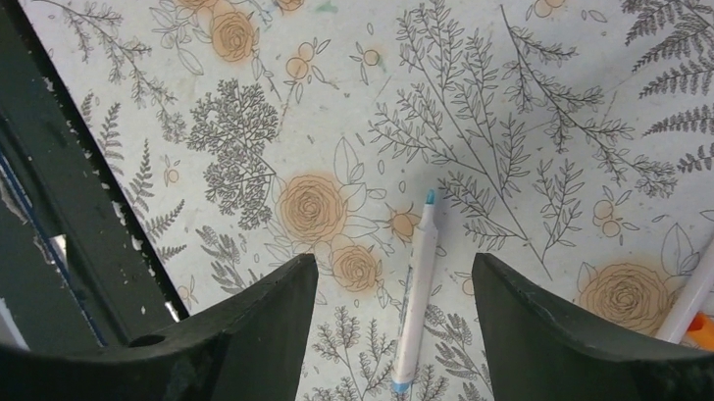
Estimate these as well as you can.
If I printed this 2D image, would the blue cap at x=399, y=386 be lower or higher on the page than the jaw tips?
lower

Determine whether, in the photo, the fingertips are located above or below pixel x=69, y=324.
above

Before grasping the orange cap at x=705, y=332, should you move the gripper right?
yes

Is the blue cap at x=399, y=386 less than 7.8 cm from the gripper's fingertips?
no

